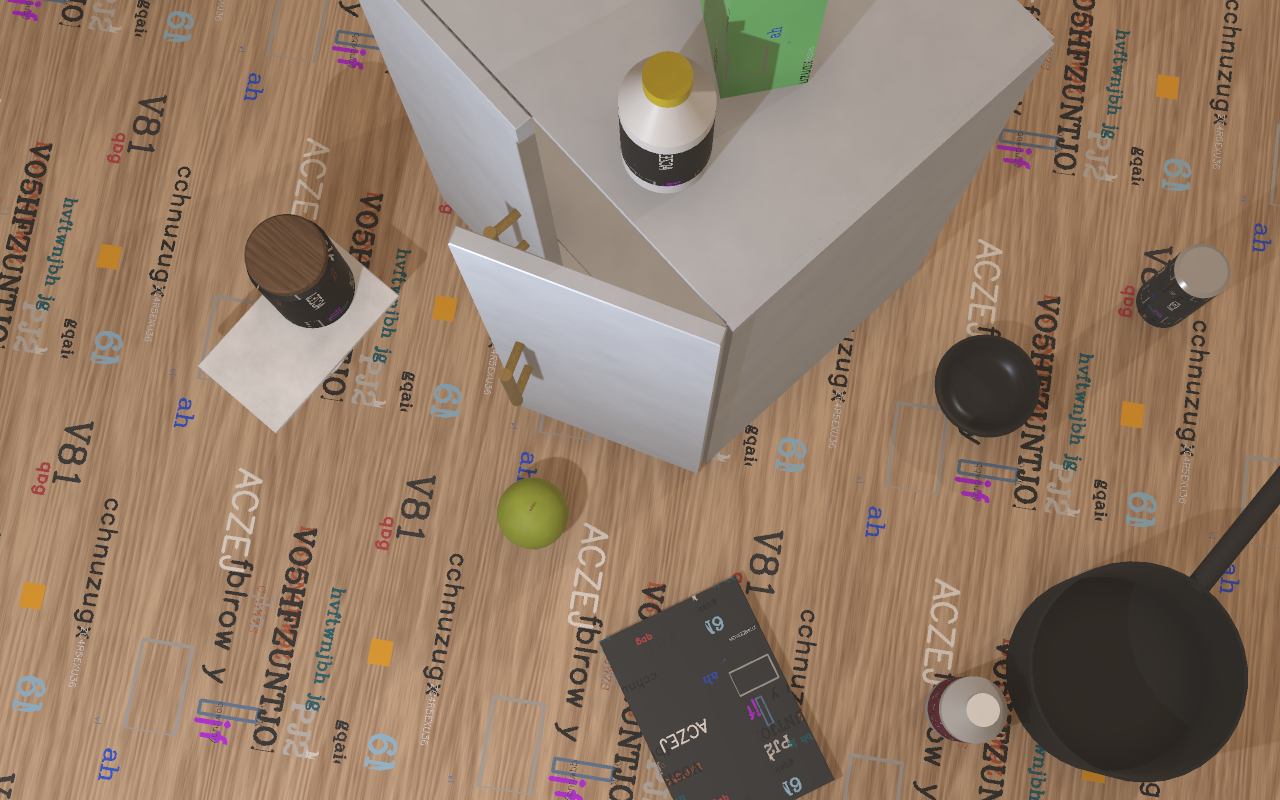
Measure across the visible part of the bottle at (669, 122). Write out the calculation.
Real size ≈ 5.7 cm
Edges: (619, 122), (714, 122)
Size in pixels = 714 - 619 = 95 px
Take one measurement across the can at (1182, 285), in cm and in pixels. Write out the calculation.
Real size ≈ 5.1 cm
Edges: (1166, 264), (1198, 307)
Size in pixels = √((1198 - 1166)² + (307 - 264)²) = 54 px
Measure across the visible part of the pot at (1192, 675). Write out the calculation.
Real size ≈ 18.2 cm
Edges: (1132, 561), (1227, 740)
Size in pixels = √((1227 - 1132)² + (740 - 561)²) = 203 px
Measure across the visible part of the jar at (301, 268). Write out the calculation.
Real size ≈ 7.9 cm
Edges: (269, 301), (330, 240)
Size in pixels = √((330 - 269)² + (301 - 240)²) = 86 px
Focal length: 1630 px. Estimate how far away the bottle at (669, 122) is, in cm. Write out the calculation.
Distance from the camera = focal length · real size / size in pixels = 1630 · 5.7 / 95 = 97.8 cm
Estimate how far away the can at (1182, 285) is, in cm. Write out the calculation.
Distance from the camera = focal length · real size / size in pixels = 1630 · 5.1 / 54 = 153.9 cm
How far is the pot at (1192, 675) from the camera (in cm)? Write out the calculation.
Distance from the camera = focal length · real size / size in pixels = 1630 · 18.2 / 203 = 146.1 cm
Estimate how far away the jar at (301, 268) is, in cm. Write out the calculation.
Distance from the camera = focal length · real size / size in pixels = 1630 · 7.9 / 86 = 149.7 cm
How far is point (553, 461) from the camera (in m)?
1.649
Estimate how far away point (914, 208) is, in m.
1.242
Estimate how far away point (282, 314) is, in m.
1.574
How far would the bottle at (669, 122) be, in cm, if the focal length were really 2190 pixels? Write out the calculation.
Distance from the camera = focal length · real size / size in pixels = 2190 · 5.7 / 95 = 131.4 cm
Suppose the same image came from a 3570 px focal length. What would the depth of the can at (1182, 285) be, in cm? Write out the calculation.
Distance from the camera = focal length · real size / size in pixels = 3570 · 5.1 / 54 = 337.2 cm
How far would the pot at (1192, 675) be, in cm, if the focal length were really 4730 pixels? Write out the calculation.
Distance from the camera = focal length · real size / size in pixels = 4730 · 18.2 / 203 = 424.1 cm
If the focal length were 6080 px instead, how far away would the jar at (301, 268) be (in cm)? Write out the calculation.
Distance from the camera = focal length · real size / size in pixels = 6080 · 7.9 / 86 = 558.5 cm
